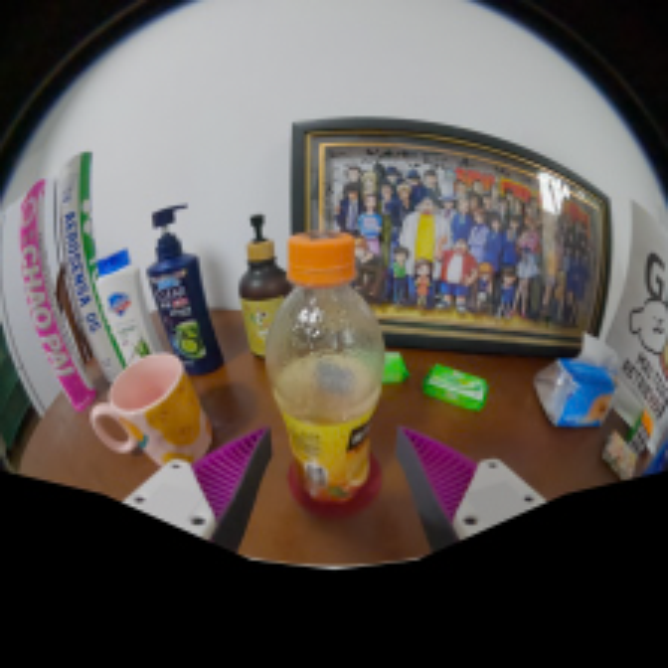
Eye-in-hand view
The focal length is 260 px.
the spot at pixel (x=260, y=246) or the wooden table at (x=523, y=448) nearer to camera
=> The wooden table at (x=523, y=448).
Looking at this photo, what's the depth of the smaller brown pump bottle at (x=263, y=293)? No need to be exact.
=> 328 mm.
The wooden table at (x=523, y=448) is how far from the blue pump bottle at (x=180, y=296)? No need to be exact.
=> 464 mm.
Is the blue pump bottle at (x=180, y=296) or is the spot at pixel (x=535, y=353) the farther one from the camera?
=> The spot at pixel (x=535, y=353).
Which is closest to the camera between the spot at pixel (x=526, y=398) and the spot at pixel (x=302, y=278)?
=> The spot at pixel (x=302, y=278).
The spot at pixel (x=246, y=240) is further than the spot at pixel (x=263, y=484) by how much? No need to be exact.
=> 260 mm.
